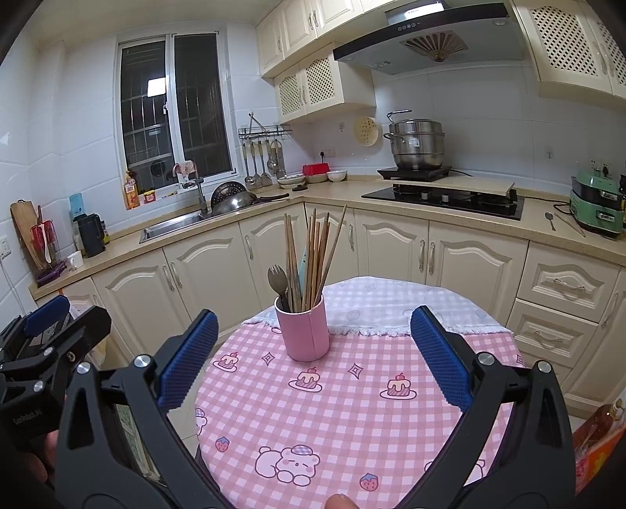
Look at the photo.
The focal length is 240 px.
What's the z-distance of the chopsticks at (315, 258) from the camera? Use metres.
0.405 metres.
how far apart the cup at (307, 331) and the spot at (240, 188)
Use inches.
52.7 inches.
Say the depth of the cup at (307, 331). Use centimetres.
35.9 centimetres.
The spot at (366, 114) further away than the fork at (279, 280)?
Yep.
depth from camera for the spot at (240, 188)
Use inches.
59.5 inches.
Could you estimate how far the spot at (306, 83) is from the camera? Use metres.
1.433 metres.
